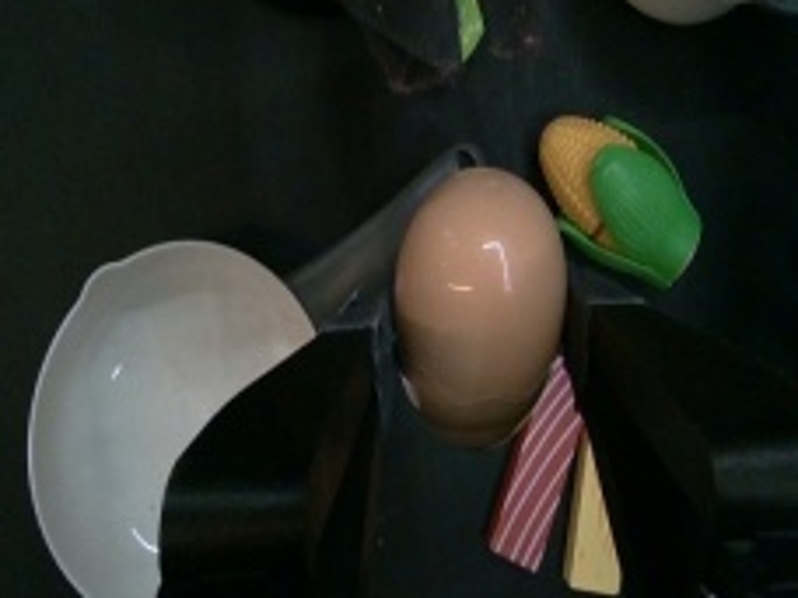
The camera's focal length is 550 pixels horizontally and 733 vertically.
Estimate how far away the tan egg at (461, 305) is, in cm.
12.1
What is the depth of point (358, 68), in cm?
27.4
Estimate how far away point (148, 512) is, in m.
0.238
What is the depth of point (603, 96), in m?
0.296
